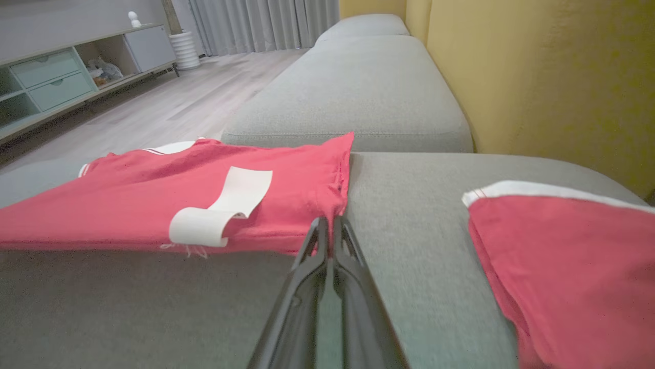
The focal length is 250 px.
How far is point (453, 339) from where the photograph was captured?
0.510 ft

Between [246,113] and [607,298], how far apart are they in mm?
621

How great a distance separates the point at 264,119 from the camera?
0.547 meters

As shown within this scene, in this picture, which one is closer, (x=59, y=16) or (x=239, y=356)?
(x=239, y=356)

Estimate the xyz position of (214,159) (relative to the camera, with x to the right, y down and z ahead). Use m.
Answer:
(-0.118, -0.048, 0.263)

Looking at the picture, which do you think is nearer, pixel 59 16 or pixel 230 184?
pixel 230 184

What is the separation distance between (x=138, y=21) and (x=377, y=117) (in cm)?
304.6

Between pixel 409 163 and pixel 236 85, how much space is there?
2187 mm

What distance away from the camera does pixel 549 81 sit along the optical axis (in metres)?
0.347

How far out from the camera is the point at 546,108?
0.366m

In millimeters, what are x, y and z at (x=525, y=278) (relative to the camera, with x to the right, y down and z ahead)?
(127, 47, 159)

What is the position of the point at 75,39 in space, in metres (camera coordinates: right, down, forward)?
(-2.024, -1.330, 1.888)

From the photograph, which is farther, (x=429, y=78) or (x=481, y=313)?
(x=429, y=78)

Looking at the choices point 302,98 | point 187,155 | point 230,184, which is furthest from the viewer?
point 302,98

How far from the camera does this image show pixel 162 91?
7.282 feet

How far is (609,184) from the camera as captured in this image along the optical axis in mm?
286

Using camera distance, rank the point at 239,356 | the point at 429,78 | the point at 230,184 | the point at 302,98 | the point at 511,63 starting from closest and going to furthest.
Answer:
the point at 239,356 < the point at 230,184 < the point at 511,63 < the point at 302,98 < the point at 429,78

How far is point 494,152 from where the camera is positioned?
460 millimetres

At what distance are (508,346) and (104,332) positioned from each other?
0.894 ft

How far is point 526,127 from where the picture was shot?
39.6 cm

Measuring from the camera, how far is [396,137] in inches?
18.68

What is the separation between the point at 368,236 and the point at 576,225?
0.143 metres

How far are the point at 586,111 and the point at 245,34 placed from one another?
149.39 inches
